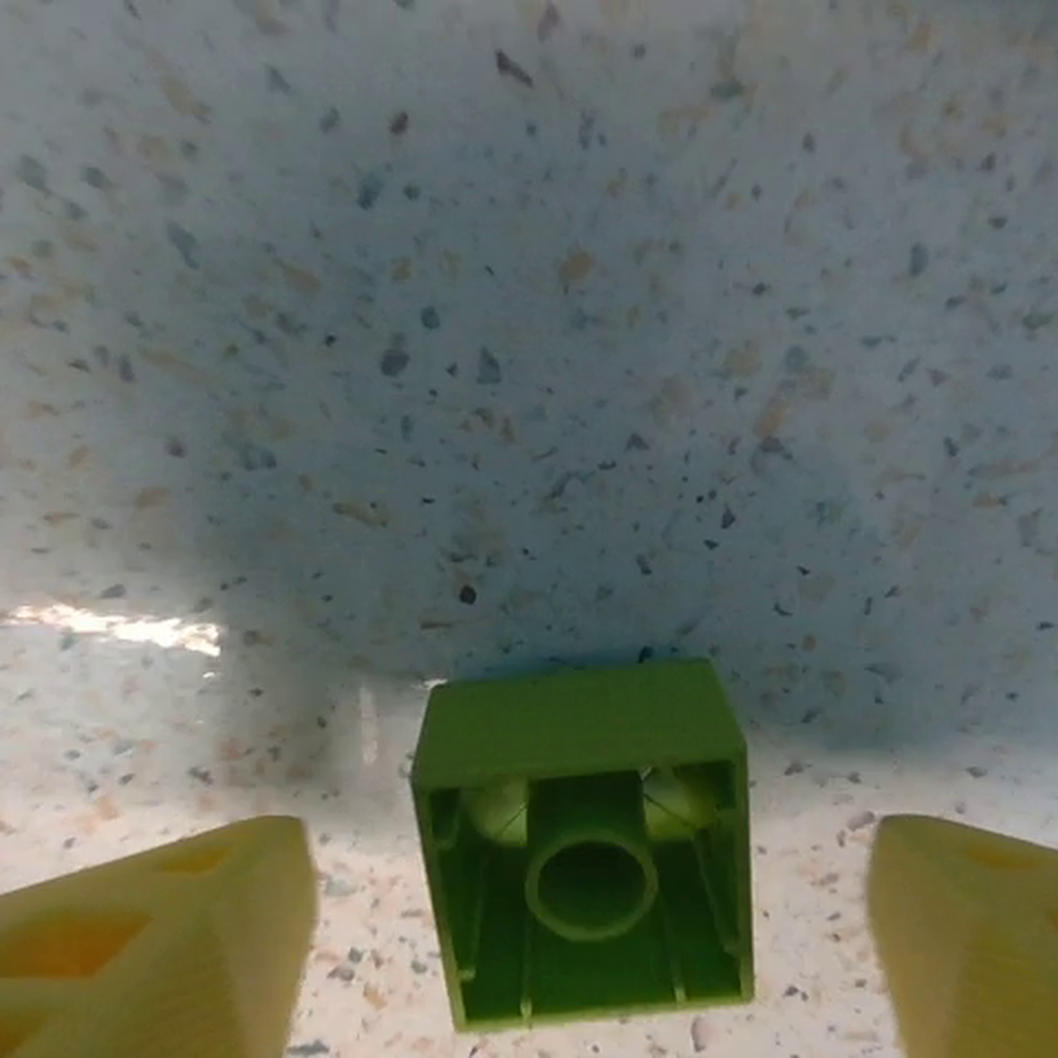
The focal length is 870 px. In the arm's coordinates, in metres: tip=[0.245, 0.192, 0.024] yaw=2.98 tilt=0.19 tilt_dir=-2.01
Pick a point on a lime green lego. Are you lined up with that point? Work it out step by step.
Lime green lego: at (578, 748)
Going straight down, the gripper lands at: (589, 858)
Offset right in the image: about -0.001 m
Offset up in the image: about 0.015 m
Image right, in the arm's axes = (cos(yaw), sin(yaw)) = (cos(2.98), sin(2.98)) = (-0.987, 0.161)
Image up, in the arm's axes = (-sin(yaw), cos(yaw)) = (-0.161, -0.987)
Move = offset right * image right + offset up * image up = -0.001 * (-0.987, 0.161) + 0.015 * (-0.161, -0.987) = (-0.001, -0.015) m
New position = tip + move = (0.245, 0.192) + (-0.001, -0.015) = (0.244, 0.177) m
Distance to move = sqrt((-0.001)^2 + (-0.015)^2) = 0.015 m
Lined up (within 0.02 m)? 0.015 < 0.02, so yes
